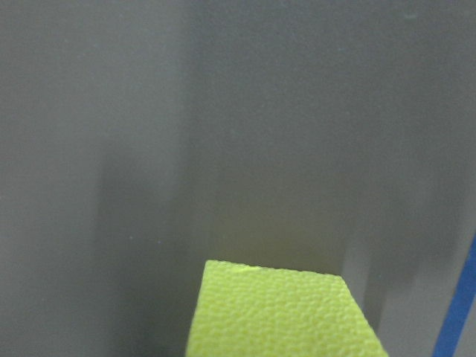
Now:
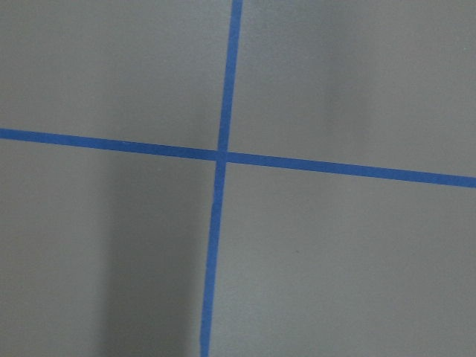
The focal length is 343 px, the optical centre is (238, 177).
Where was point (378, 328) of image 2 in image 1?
out of view
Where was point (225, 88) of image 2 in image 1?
out of view
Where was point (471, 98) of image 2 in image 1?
out of view
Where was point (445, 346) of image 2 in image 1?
out of view
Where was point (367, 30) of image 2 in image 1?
out of view
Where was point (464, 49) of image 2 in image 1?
out of view
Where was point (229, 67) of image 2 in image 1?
out of view
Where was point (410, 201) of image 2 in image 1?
out of view
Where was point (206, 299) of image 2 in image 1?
[453, 316]
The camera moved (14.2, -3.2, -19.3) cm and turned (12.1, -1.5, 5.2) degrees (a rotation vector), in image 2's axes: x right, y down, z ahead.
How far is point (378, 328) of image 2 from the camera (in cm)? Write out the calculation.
In image 1: out of view, so can't triangulate
Estimated depth ≈ 33.2 cm
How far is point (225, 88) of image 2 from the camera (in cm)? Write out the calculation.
In image 1: out of view, so can't triangulate
Estimated depth ≈ 33.4 cm
